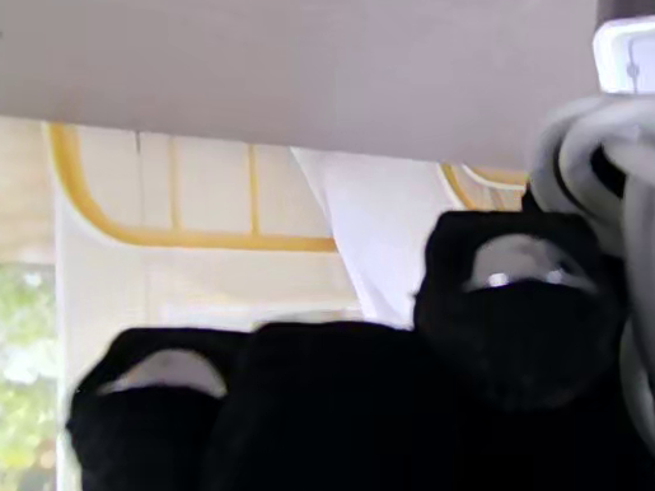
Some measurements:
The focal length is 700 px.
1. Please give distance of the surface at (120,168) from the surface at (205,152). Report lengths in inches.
Going straight from the surface at (120,168) to the surface at (205,152) covers 2.2 inches.
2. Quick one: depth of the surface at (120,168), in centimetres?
Seen from the camera, the surface at (120,168) lies at a depth of 42.7 centimetres.
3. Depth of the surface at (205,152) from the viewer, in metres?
From the viewpoint of this photo, the surface at (205,152) is 0.457 metres away.
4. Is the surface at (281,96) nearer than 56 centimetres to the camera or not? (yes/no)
yes
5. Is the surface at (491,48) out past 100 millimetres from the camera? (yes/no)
yes
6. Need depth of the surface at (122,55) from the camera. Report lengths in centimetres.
The surface at (122,55) has a depth from the camera of 28.8 centimetres.
